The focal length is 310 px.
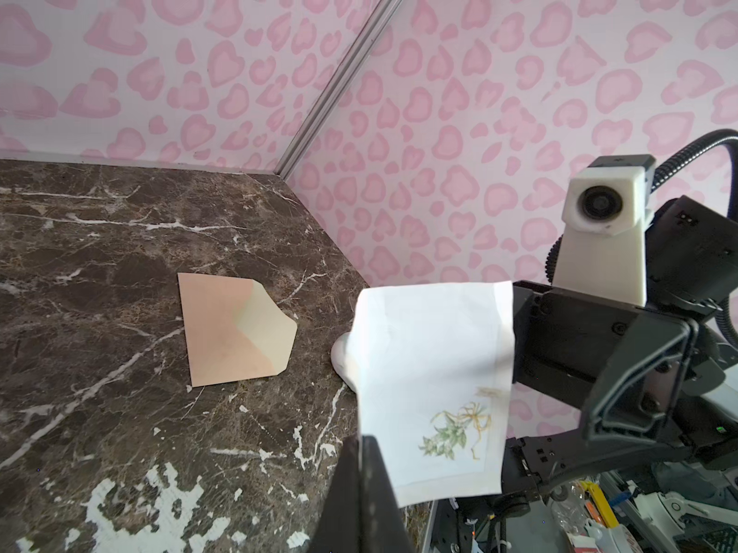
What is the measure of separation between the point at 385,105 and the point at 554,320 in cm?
69.0

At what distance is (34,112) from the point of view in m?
0.378

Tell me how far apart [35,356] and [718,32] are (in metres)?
1.038

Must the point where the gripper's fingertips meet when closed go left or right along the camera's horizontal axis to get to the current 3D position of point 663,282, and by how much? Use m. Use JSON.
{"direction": "right", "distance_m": 0.217}

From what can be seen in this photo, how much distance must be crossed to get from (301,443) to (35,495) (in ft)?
0.818

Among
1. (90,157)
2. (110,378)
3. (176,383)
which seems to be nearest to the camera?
(110,378)

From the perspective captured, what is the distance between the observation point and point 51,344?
0.940 ft

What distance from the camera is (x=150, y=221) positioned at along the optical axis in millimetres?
452

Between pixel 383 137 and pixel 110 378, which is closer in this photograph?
pixel 110 378

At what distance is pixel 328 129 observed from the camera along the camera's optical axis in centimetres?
82.0

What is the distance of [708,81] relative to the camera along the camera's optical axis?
1.839 ft

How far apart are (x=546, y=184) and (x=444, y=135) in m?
0.242

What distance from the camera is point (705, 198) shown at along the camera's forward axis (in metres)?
0.594

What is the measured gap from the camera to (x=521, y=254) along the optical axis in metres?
0.725

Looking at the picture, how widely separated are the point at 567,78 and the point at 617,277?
0.607 m

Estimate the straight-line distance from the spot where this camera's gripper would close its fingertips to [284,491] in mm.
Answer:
332

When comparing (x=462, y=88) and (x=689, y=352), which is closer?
(x=689, y=352)

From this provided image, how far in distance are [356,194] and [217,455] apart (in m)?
0.649

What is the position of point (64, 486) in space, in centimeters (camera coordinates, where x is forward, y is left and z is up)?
(24.0, 24.5, -15.8)

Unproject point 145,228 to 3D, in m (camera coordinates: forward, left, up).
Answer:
(0.438, 0.325, 0.066)

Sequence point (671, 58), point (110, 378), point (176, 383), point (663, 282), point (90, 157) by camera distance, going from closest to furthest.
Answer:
point (663, 282) → point (110, 378) → point (176, 383) → point (90, 157) → point (671, 58)

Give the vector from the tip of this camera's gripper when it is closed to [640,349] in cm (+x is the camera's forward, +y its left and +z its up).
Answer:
(6.7, -14.1, 1.7)

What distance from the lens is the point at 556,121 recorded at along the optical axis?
0.647 m

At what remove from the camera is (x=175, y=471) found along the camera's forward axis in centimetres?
29.6

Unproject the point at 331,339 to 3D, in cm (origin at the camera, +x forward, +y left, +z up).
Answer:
(57.5, 7.0, -10.9)

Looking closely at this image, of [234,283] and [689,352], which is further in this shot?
[234,283]

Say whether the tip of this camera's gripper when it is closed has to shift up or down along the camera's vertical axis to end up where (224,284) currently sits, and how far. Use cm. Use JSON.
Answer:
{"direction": "up", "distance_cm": 4.0}
